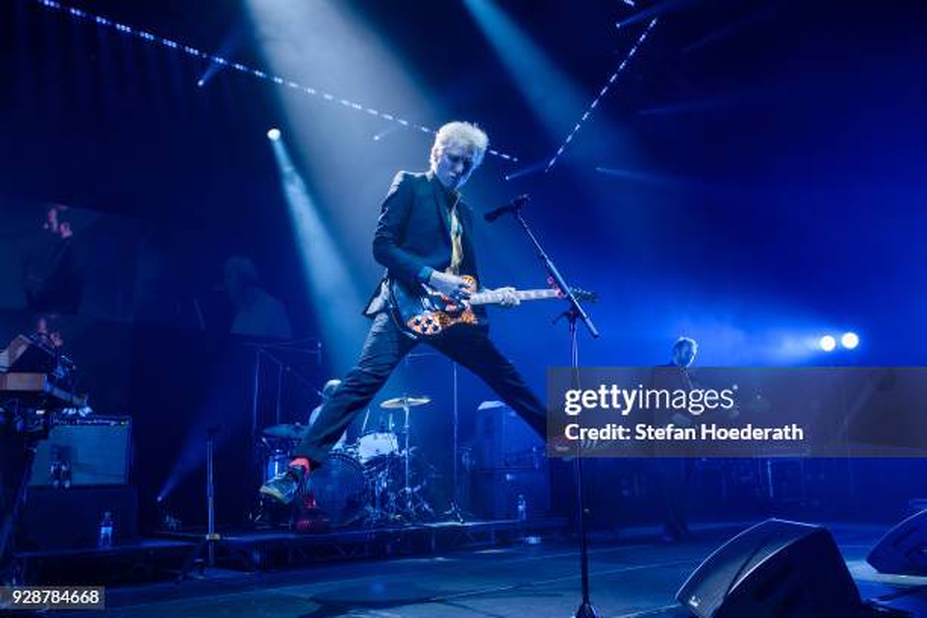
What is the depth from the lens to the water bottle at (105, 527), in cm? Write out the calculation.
Opposite edges: (107, 511), (105, 548)
Actual size across the view ~ 32.7 cm
Size in pixels = sqrt((107 - 105)**2 + (548 - 511)**2) = 37 px
Focal length ~ 680 px
Distance = focal length * actual size / size in pixels = 680 * 32.7 / 37 = 601.0 cm
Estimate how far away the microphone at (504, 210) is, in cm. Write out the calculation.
Opposite edges: (485, 220), (530, 196)
Actual size across the view ~ 25.4 cm
Size in pixels = sqrt((530 - 485)**2 + (220 - 196)**2) = 51 px
Distance = focal length * actual size / size in pixels = 680 * 25.4 / 51 = 338.7 cm
